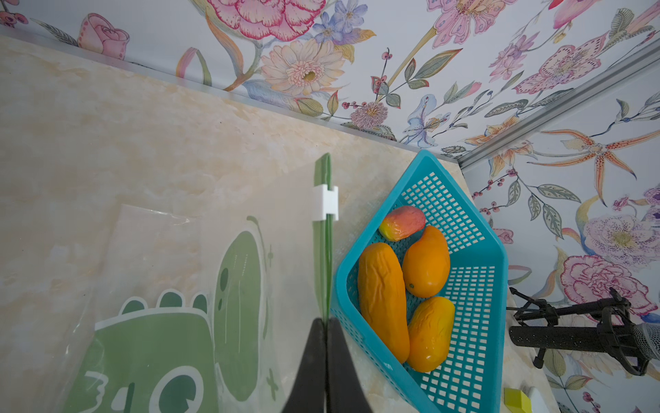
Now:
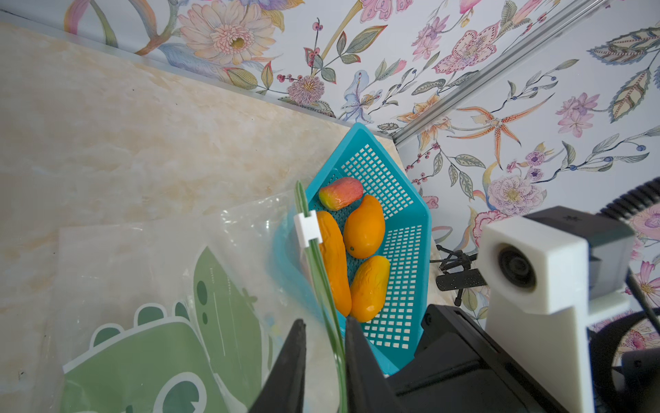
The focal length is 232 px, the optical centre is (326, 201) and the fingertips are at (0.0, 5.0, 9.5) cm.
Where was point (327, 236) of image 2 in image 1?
[386, 272]
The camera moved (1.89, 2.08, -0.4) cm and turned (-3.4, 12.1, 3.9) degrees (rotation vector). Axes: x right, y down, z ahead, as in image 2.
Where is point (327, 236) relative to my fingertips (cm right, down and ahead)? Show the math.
Match in image 1: (386, 272)
Lens distortion: small, but non-square pixels can throw off triangulation
Depth ~ 34.7 cm
Right of the camera ~ 0.1 cm
Down from the camera ~ 5.0 cm
From the fingertips = (right, down, depth) - fingertips = (0.1, 5.0, 34.7) - (0.0, 5.0, 9.5) = (0.1, 0.0, 25.2) cm
Between the fingers? no
